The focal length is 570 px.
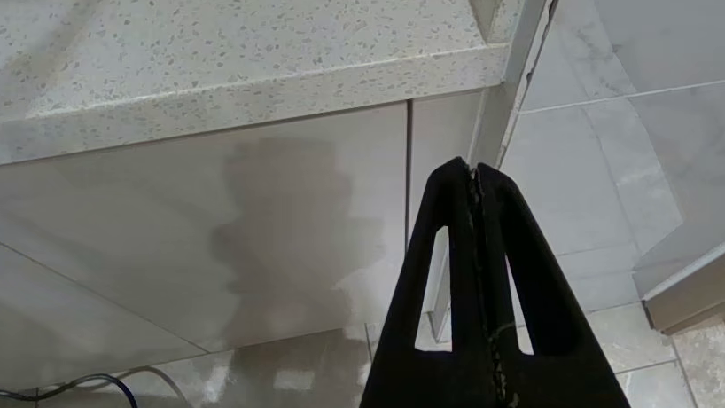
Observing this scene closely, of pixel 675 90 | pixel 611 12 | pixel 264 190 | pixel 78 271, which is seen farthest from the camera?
pixel 78 271

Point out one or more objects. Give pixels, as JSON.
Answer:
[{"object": "black cable", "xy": [34, 396]}]

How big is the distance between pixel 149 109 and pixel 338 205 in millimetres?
244

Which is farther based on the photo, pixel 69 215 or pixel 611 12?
pixel 69 215

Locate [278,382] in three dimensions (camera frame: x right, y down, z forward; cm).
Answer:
(-17.6, 38.4, 124.6)

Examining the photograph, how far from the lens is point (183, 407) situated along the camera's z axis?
1241 mm

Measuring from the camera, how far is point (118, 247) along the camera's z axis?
58.0 centimetres

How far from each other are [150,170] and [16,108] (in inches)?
4.40

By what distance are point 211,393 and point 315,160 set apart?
0.946 m

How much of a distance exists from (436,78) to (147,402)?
1136 mm

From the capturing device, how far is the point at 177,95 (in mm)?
329

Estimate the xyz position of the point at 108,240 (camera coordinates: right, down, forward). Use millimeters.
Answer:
(-236, 35, 561)

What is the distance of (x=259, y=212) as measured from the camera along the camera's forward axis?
1.783 feet

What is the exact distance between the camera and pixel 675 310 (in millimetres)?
1050

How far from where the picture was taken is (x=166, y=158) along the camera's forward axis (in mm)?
415

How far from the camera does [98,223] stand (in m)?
0.519

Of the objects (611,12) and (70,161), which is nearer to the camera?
(611,12)

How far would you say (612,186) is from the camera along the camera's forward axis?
55.8 cm
